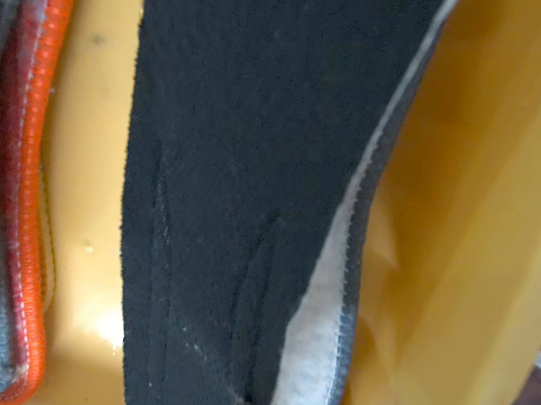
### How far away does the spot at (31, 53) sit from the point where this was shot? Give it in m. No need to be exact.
0.12

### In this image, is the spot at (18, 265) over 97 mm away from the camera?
Yes.

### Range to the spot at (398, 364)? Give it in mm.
100

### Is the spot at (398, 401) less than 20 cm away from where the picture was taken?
Yes.

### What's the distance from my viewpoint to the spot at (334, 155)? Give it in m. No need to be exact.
0.09

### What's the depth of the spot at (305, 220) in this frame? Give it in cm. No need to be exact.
10

